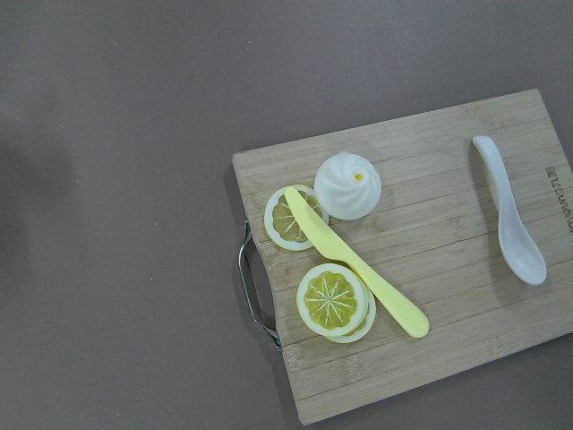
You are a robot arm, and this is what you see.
What's the depth of the point at (361, 145) in this frame?
1. 20.2 cm 2. 39.9 cm
2
Is the point at (238, 281) less than 60 cm away from where the picture was taken?
1. No 2. Yes
2
How far is the point at (391, 15) from where the picture was taken?
1. 411.9 cm 2. 197.2 cm 3. 45.2 cm 4. 94.4 cm
3
The point at (361, 145) from the point at (375, 339), distance?
1. 4.3 cm 2. 8.8 cm 3. 17.9 cm
3
What distance separates the point at (441, 52) from the camera?
1. 29.2 cm 2. 69.4 cm 3. 45.0 cm
3
